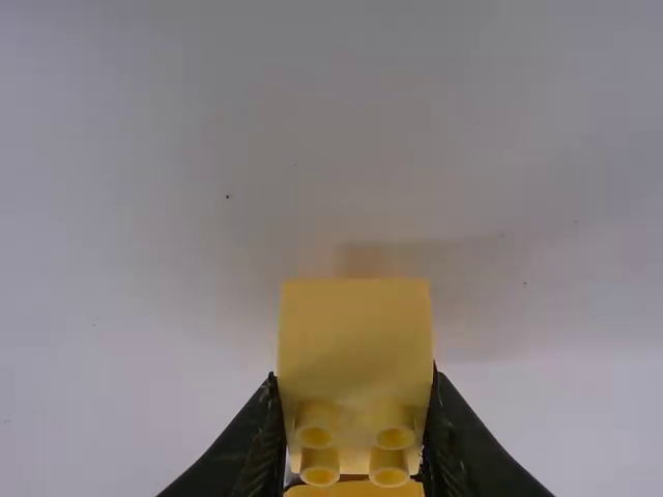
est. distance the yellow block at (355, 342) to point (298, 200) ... 0.034 m
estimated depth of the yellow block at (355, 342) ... 0.085 m
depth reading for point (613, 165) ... 0.088 m
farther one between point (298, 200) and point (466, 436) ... point (298, 200)
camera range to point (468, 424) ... 0.069 m
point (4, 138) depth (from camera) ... 0.084 m
